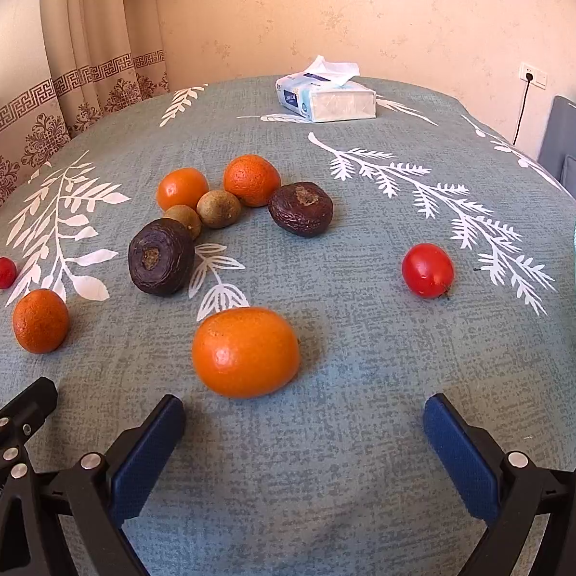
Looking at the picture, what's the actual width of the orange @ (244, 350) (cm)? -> 4.0 centimetres
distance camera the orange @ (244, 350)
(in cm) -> 9.9 centimetres
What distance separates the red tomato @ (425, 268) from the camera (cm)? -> 13.2 centimetres
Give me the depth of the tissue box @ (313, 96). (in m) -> 0.270 metres
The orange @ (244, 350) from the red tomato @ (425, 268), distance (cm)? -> 9.2 centimetres
